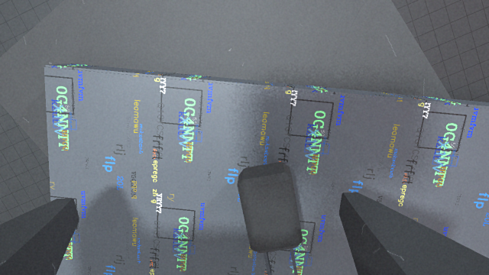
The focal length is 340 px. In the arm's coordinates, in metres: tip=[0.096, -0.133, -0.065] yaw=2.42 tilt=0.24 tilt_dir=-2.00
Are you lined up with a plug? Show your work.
Plug: at (270, 209)
Where the gripper would land: (219, 176)
Error right in the picture ≈ 0.024 m
Error up in the picture ≈ -0.007 m
Picture right, in the arm's axes = (cos(yaw), sin(yaw)) = (cos(2.42), sin(2.42)) = (-0.751, 0.661)
Picture up, in the arm's axes = (-sin(yaw), cos(yaw)) = (-0.661, -0.751)
Move = error right · picture right + error up · picture up = 0.024 · (-0.751, 0.661) + (-0.007) · (-0.661, -0.751) = (-0.013, 0.021) m
Target = tip + move = (0.096, -0.133) + (-0.013, 0.021) = (0.083, -0.112) m
Length of the move = √((-0.013)² + 0.021²) = 0.025 m
Lined up (within 0.02 m)? 0.025 ≥ 0.02, so no
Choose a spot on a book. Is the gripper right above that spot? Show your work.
Book: at (196, 145)
Where the gripper would land: (219, 176)
Error right in the picture ≈ -0.011 m
Error up in the picture ≈ 0.016 m
Picture right, in the arm's axes = (cos(yaw), sin(yaw)) = (cos(2.42), sin(2.42)) = (-0.751, 0.661)
Picture up, in the arm's axes = (-sin(yaw), cos(yaw)) = (-0.661, -0.751)
Move = error right · picture right + error up · picture up = -0.011 · (-0.751, 0.661) + 0.016 · (-0.661, -0.751) = (-0.002, -0.019) m
Target = tip + move = (0.096, -0.133) + (-0.002, -0.019) = (0.094, -0.152) m
Length of the move = √((-0.002)² + (-0.019)²) = 0.019 m
Lined up (within 0.02 m)? 0.019 < 0.02, so yes
